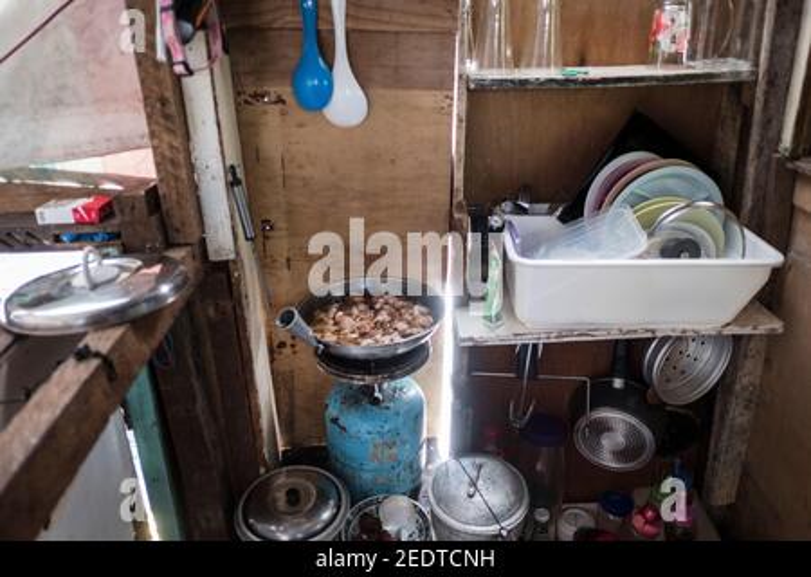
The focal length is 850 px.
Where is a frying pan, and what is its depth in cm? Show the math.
Position in the image: (359, 289)
Edges: (276, 325), (444, 309)
Span in the image = sqrt((444 - 276)^2 + (325 - 309)^2) = 169 px
True span: about 36.0 cm
Depth = focal length * true span / span in the image = 850 * 36.0 / 169 = 181.1 cm
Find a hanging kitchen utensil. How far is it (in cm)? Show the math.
Position in the image: (615, 421)
Edges: (617, 341), (622, 469)
Span in the image = sqrt((622 - 617)^2 + (469 - 341)^2) = 128 px
True span: about 29.3 cm
Depth = focal length * true span / span in the image = 850 * 29.3 / 128 = 194.6 cm
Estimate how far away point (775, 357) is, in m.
1.798
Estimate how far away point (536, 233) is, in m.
1.779
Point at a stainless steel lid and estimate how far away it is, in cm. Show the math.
Position in the image: (294, 505)
Edges: (238, 514), (348, 498)
Span in the image = sqrt((348 - 238)^2 + (514 - 498)^2) = 111 px
True span: about 22.8 cm
Depth = focal length * true span / span in the image = 850 * 22.8 / 111 = 174.6 cm
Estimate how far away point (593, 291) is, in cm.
158.6
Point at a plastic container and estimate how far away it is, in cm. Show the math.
Position in the image: (631, 285)
Edges: (509, 282), (761, 285)
Span in the image = sqrt((761 - 509)^2 + (285 - 282)^2) = 252 px
True span: about 47.1 cm
Depth = focal length * true span / span in the image = 850 * 47.1 / 252 = 158.9 cm
